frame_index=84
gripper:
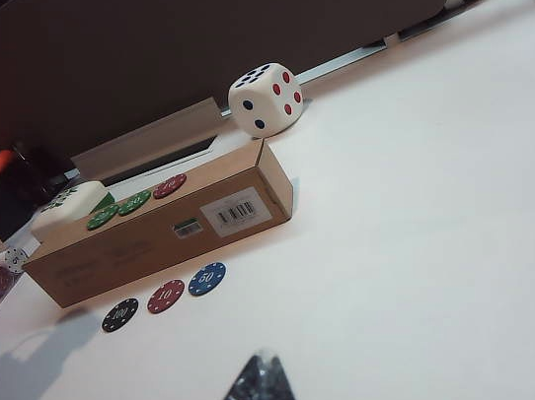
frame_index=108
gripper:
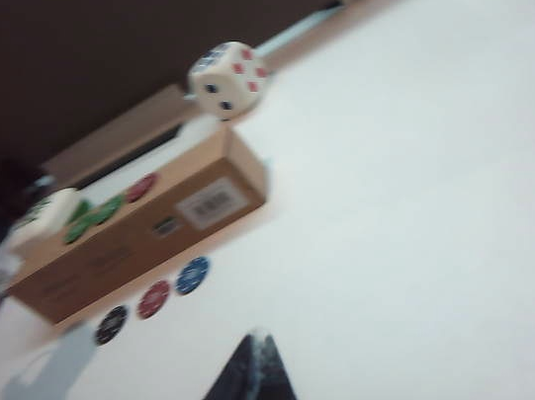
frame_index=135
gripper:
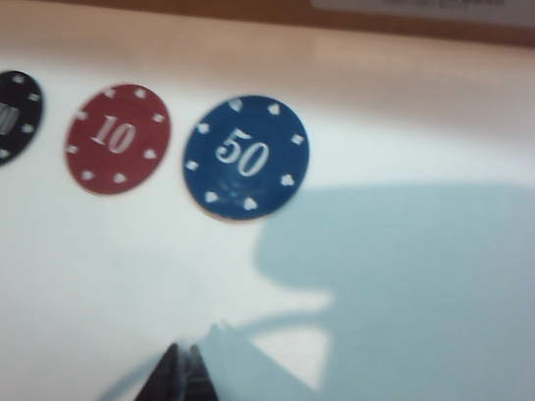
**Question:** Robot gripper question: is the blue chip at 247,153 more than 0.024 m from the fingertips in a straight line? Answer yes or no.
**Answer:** Yes

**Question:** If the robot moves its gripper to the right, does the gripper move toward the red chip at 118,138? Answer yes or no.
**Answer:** No

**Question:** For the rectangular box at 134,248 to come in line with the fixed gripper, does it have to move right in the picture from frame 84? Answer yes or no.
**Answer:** Yes

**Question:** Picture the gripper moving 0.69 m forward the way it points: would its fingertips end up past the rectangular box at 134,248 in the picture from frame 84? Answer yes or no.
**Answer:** Yes

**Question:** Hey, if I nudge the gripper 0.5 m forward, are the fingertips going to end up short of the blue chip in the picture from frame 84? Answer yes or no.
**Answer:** No

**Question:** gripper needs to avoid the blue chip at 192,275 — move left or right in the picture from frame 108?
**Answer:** right

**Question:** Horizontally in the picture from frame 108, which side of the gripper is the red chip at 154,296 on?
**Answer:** left

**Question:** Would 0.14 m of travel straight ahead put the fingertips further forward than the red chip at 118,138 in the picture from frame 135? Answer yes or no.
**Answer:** Yes

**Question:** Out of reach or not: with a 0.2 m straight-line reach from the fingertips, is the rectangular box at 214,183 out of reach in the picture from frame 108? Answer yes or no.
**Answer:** Yes

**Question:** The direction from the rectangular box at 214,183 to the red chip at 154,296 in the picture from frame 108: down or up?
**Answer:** down

